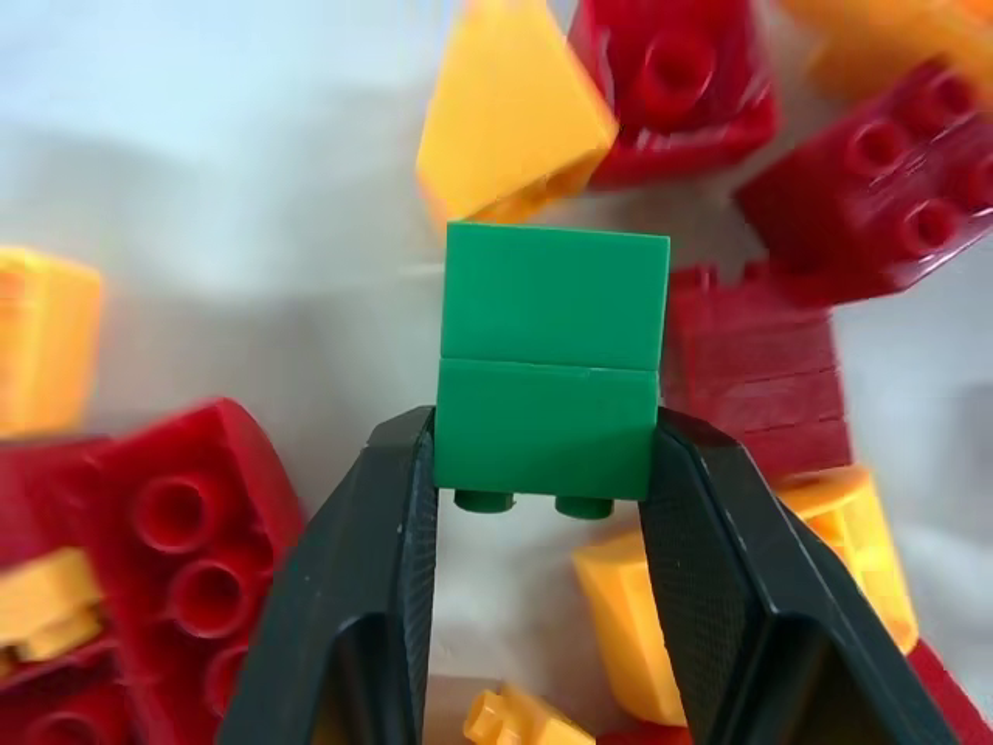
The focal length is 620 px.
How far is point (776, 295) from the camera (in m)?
0.109
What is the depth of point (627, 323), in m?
0.091
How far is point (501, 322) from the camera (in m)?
0.090
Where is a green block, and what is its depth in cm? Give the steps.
Pixel: (539, 295)
Edge pixels: (445, 289), (665, 304)
Span in pixels = sqrt((665 - 445)^2 + (304 - 289)^2) = 221 px
True span: about 3.3 cm
Distance from the camera = focal length * true span / span in pixels = 620 * 3.3 / 221 = 9.3 cm
